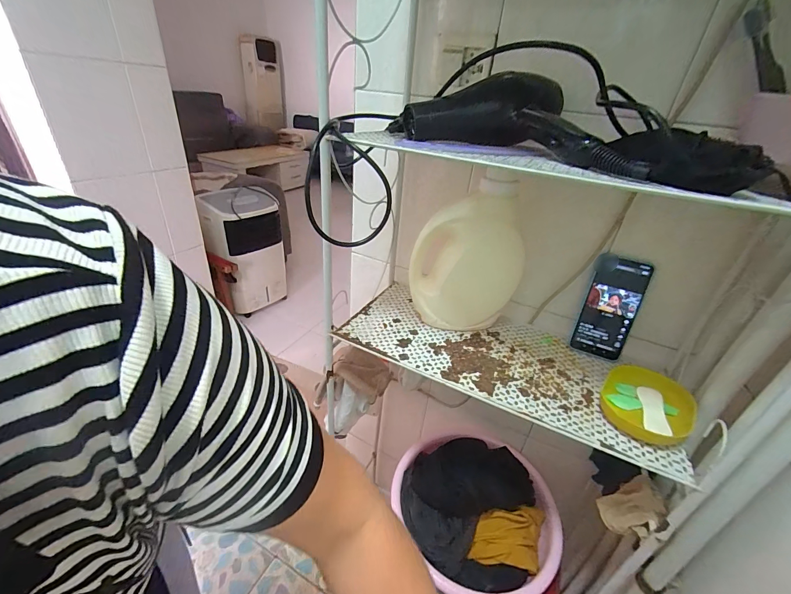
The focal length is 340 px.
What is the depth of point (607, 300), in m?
0.58
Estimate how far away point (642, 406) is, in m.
0.47
